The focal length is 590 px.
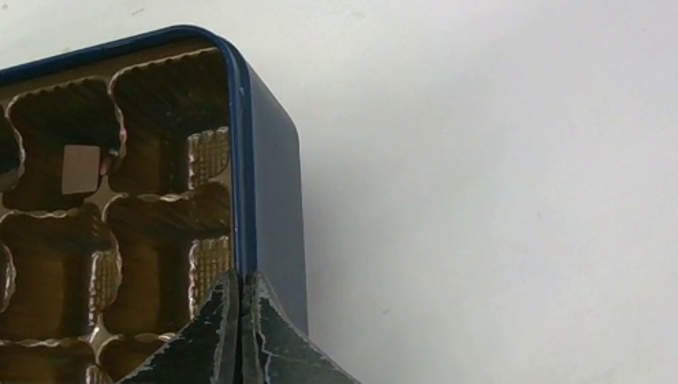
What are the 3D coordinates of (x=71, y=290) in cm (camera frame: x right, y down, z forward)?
(-9.4, 3.4, 19.5)

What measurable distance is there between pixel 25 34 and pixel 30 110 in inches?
5.38

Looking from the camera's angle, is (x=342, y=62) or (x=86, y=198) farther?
(x=342, y=62)

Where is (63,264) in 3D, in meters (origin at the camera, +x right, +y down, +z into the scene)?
(-0.098, 0.026, 0.196)

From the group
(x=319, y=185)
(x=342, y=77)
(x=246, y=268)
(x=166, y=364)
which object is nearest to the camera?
(x=166, y=364)

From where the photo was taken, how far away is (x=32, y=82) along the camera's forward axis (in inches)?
7.12

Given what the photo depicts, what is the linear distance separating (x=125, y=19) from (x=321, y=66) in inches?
4.30

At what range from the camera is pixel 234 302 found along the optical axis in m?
0.117

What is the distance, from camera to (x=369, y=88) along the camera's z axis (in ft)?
1.074

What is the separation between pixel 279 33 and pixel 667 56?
0.226 meters

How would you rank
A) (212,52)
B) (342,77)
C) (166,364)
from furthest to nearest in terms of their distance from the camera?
(342,77)
(212,52)
(166,364)

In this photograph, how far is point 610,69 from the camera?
14.37 inches

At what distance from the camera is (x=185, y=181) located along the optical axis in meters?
0.195

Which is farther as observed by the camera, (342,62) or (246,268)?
(342,62)

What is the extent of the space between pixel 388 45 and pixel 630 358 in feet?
0.662

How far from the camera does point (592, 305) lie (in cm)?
31.6

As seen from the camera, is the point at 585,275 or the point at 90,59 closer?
the point at 90,59

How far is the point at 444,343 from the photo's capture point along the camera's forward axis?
29.2 cm

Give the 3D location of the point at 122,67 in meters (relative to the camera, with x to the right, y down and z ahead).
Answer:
(-0.067, -0.039, 0.177)

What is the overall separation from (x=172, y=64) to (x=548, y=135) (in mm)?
231

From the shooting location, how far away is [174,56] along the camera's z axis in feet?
0.575

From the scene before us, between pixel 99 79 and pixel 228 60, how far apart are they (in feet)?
0.151

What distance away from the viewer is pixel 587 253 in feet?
1.065
